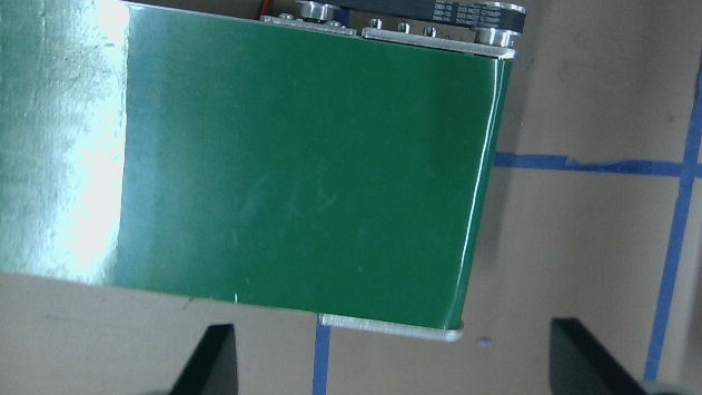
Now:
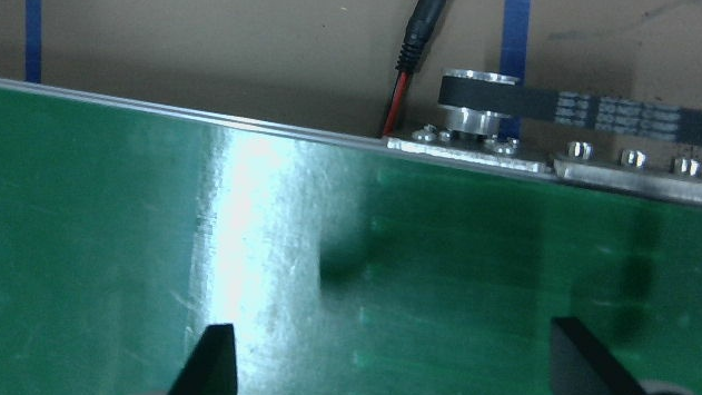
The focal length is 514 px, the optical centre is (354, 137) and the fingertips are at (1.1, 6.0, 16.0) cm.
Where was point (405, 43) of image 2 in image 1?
out of view
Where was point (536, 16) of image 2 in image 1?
out of view
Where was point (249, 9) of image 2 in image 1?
out of view
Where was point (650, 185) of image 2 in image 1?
[411, 39]
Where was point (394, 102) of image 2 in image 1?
[265, 2]
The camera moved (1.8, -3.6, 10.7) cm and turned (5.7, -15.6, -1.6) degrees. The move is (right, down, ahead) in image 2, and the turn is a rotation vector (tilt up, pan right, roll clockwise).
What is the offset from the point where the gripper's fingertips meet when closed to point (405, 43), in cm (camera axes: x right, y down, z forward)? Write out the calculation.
Match in image 1: out of view, so can't triangulate
Depth by eye: about 21.7 cm
Right of the camera = (x - centre x) * depth / focal length = (405 - 354) * 21.7 / 514 = 2.2 cm
Down from the camera = (y - centre y) * depth / focal length = (43 - 137) * 21.7 / 514 = -4.0 cm
From the fingertips = (right, down, depth) - fingertips = (2.2, -4.0, 21.7) - (1.1, 6.0, 16.0) = (1.1, -10.0, 5.7) cm
Would the fingertips close on that exact spot? no
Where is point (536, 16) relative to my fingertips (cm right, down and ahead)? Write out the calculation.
Match in image 1: out of view, so can't triangulate
Depth by eye: about 21.0 cm
Right of the camera = (x - centre x) * depth / focal length = (536 - 354) * 21.0 / 514 = 7.4 cm
Down from the camera = (y - centre y) * depth / focal length = (16 - 137) * 21.0 / 514 = -4.9 cm
From the fingertips = (right, down, depth) - fingertips = (7.4, -4.9, 21.0) - (1.1, 6.0, 16.0) = (6.3, -10.9, 5.0) cm
Would the fingertips close on that exact spot? no
